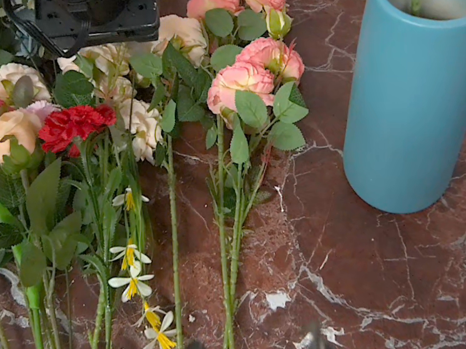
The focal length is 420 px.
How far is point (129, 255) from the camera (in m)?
0.369
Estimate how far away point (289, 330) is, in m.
0.359
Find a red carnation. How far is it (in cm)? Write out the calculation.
Location: (74, 123)
Endpoints: (46, 150), (95, 107)
Span in pixels = sqrt((95 - 46)**2 + (150 - 107)**2) = 65 px
Real span ~ 6.1 cm
Depth = focal length * real span / span in pixels = 420 * 6.1 / 65 = 39.4 cm
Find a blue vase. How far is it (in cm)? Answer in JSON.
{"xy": [419, 60], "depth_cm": 24.6}
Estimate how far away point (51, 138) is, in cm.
40.1
